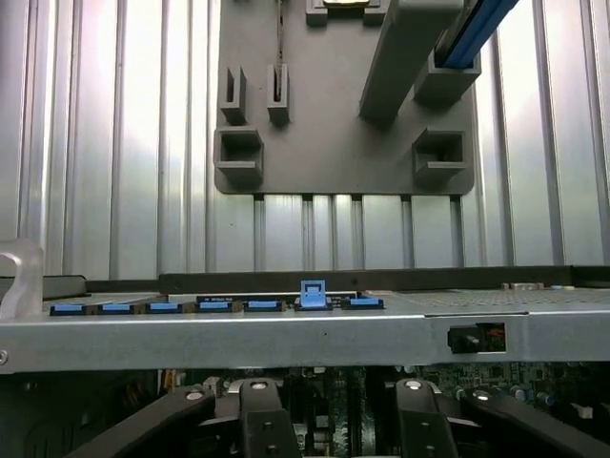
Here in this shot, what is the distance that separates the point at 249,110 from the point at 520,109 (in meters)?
0.232

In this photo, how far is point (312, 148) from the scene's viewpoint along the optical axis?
315 millimetres

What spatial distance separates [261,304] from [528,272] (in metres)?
0.226

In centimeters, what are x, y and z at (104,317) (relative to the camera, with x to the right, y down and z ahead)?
(-7.7, 3.2, 14.4)

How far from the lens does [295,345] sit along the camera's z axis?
0.431ft

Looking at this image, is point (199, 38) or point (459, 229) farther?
point (199, 38)

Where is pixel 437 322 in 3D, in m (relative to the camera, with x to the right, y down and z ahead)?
(0.047, 0.031, 0.131)

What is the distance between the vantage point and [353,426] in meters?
0.271

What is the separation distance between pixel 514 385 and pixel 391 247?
0.135 meters

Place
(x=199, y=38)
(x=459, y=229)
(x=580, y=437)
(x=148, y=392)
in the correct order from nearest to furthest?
(x=580, y=437) → (x=148, y=392) → (x=459, y=229) → (x=199, y=38)

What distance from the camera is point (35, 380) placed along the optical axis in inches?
6.19

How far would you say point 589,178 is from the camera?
30.8 centimetres

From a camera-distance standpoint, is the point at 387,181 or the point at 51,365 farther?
the point at 387,181

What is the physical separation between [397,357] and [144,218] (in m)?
0.257

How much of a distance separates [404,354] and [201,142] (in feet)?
0.852

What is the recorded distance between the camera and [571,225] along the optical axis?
0.997 ft

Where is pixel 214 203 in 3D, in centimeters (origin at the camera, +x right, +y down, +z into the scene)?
(-7.5, -2.6, 31.7)

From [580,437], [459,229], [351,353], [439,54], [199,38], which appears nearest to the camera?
[580,437]

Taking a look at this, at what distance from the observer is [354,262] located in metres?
0.308

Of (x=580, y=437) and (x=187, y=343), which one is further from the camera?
(x=187, y=343)

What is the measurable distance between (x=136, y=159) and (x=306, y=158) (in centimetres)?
14.7

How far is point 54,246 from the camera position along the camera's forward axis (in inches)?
12.40

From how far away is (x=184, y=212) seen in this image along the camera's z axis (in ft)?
1.039
